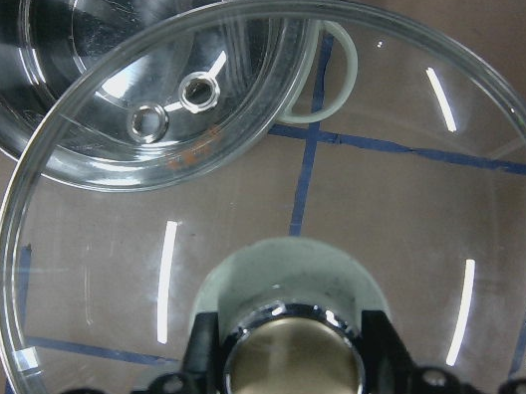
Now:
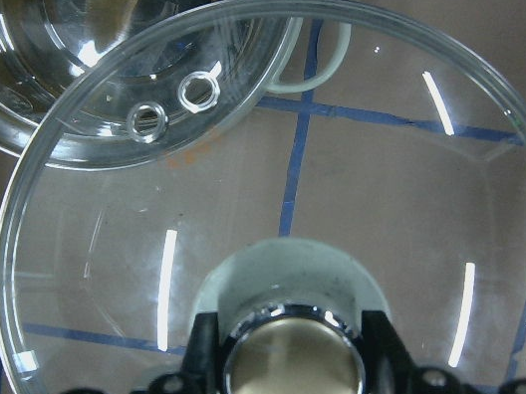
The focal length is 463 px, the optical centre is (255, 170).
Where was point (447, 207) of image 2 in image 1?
[447, 231]
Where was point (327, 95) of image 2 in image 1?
[333, 125]
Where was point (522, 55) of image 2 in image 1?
[516, 89]
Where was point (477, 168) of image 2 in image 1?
[475, 194]
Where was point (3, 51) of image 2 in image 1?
[35, 83]
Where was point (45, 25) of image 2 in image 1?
[73, 57]
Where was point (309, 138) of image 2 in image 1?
[316, 164]
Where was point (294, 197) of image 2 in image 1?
[301, 220]
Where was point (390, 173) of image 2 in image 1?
[392, 198]
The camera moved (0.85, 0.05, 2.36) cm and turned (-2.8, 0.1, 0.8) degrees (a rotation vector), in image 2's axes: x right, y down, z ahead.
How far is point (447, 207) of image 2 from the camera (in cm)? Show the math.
In image 1: (447, 231)
Lens distortion: small
Corrected for the turn = (447, 231) rotated by (2.8, -0.1, -0.8) degrees = (446, 205)
Disparity in y = 205 - 207 = -2 px, too small to triangulate
Estimated depth: about 40.8 cm
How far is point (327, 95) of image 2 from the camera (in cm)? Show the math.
In image 1: (333, 125)
Lens distortion: small
Corrected for the turn = (333, 125) rotated by (2.8, -0.1, -0.8) degrees = (332, 101)
Disparity in y = 101 - 95 = 6 px, too small to triangulate
Estimated depth: about 39.4 cm
